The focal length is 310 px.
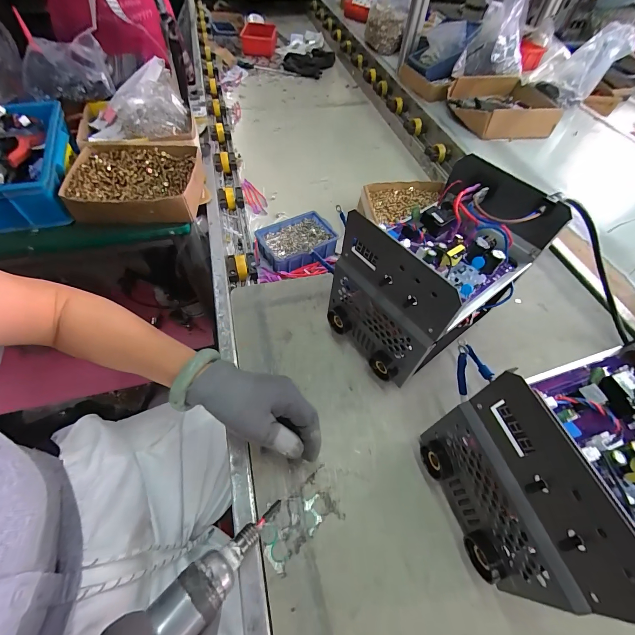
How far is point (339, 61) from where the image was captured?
4.083ft

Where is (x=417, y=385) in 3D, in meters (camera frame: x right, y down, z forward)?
(0.134, 0.091, 0.416)

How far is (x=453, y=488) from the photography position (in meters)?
0.326

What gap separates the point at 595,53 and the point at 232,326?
1.219 meters

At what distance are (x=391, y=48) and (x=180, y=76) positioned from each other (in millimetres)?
797

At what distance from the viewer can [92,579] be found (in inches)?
11.51

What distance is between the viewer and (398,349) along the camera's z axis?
1.169 ft

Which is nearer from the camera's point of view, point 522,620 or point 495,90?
point 522,620

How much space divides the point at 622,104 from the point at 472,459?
61.02 inches

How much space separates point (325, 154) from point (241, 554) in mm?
931

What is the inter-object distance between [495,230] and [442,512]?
0.318 metres

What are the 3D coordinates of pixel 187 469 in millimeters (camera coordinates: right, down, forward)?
(-187, 219, 446)

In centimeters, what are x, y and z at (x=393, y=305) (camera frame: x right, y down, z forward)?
(8.1, -1.2, 33.3)

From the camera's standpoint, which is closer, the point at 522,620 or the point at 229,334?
the point at 522,620

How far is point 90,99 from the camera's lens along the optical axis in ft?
2.182

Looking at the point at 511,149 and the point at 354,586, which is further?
the point at 511,149

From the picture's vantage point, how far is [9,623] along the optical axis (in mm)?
182

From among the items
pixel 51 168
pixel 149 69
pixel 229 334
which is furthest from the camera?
pixel 149 69

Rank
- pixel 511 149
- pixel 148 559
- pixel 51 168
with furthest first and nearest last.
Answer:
pixel 511 149
pixel 51 168
pixel 148 559

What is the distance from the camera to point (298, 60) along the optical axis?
1224 millimetres

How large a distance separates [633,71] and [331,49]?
1174mm

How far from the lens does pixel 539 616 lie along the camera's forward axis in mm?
288

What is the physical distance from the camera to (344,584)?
0.303 m
